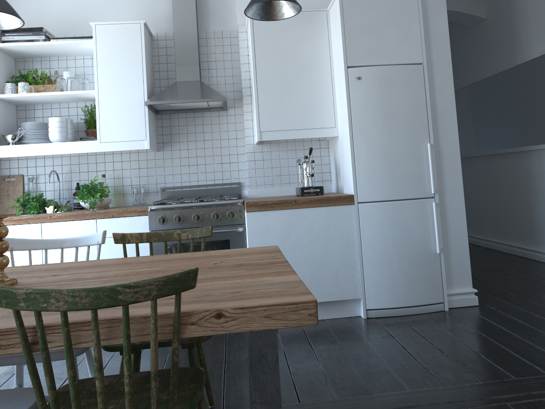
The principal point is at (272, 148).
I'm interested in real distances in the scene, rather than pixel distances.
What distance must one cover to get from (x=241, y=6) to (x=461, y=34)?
136 inches

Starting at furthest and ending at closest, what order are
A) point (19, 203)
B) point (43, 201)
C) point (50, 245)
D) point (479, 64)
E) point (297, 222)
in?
point (479, 64), point (19, 203), point (43, 201), point (297, 222), point (50, 245)

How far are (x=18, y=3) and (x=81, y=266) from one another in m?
3.10

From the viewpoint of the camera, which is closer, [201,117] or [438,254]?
[438,254]

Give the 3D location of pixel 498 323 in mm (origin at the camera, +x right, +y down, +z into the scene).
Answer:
(1464, 1130, 3029)

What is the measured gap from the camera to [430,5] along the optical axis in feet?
11.8

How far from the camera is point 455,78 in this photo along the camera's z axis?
6405 millimetres

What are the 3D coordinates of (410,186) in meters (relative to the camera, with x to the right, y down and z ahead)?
(1.00, 0.28, 3.39)

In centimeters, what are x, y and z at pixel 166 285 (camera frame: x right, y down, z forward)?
(-25, 32, 109)

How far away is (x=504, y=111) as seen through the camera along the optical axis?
527 centimetres

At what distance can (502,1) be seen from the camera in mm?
5235

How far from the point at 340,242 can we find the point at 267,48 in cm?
160

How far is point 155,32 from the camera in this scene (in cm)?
418

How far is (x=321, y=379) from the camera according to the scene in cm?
237

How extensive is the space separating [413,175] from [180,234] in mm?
1879

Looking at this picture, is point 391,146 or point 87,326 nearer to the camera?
point 87,326

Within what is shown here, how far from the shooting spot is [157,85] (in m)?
4.14

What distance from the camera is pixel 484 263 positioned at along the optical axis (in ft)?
16.0

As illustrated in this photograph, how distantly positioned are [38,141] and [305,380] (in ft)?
9.05

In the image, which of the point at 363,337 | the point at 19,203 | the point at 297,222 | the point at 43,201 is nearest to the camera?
the point at 363,337

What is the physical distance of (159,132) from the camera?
4115 millimetres

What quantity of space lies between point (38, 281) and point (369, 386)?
1580 millimetres

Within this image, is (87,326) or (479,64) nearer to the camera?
(87,326)
